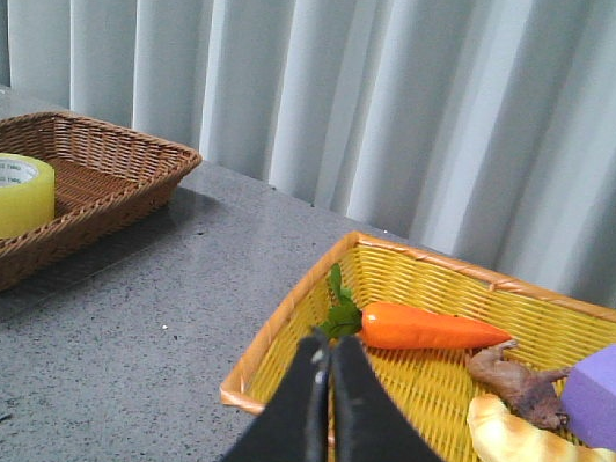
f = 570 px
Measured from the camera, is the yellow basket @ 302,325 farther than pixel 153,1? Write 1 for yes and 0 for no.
0
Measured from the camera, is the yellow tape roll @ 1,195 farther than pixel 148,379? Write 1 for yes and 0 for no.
1
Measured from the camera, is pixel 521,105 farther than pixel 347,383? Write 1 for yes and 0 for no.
1
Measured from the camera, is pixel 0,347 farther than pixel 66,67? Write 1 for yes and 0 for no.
0
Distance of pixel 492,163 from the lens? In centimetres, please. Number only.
68.2
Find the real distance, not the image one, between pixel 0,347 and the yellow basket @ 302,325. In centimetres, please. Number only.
23.2
